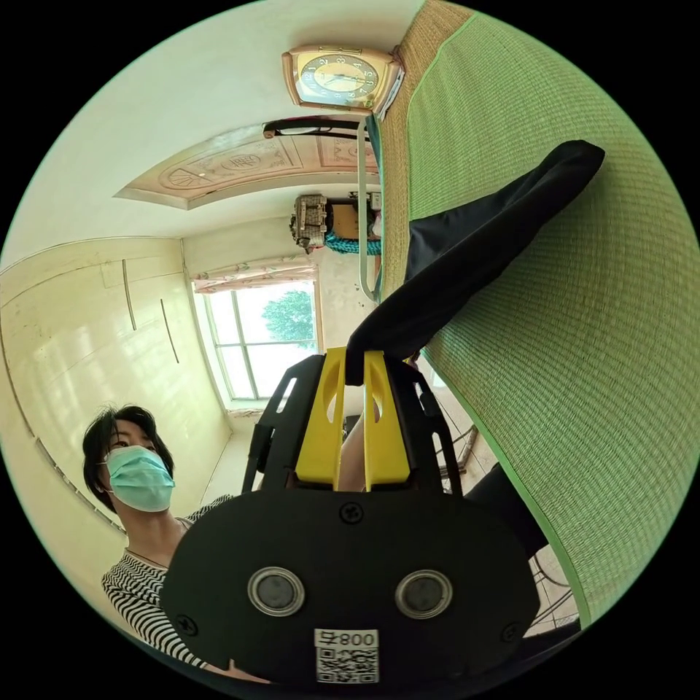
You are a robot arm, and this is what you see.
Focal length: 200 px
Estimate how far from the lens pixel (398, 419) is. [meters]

Close to 0.08 m.

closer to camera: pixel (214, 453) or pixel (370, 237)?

The closer one is pixel (370, 237).

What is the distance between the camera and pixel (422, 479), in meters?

About 0.06 m.

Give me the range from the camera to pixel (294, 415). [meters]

That's 0.08 m.

